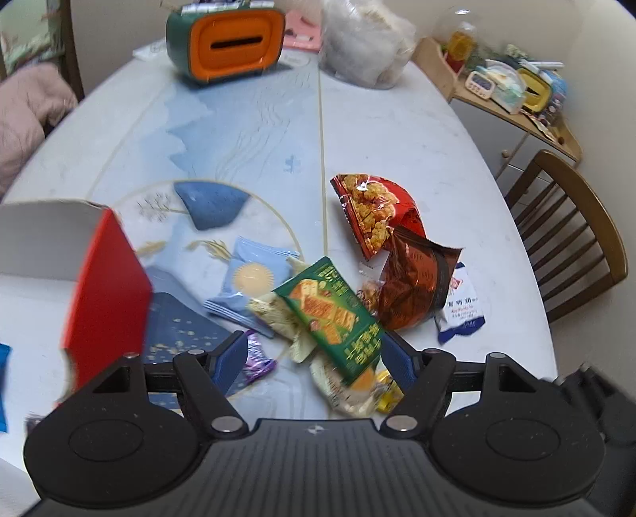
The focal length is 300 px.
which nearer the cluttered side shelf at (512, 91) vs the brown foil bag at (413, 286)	brown foil bag
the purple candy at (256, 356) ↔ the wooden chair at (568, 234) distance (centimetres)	94.3
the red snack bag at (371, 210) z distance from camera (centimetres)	26.7
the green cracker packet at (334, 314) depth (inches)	8.0
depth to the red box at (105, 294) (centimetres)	15.0
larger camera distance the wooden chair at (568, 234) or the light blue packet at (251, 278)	wooden chair
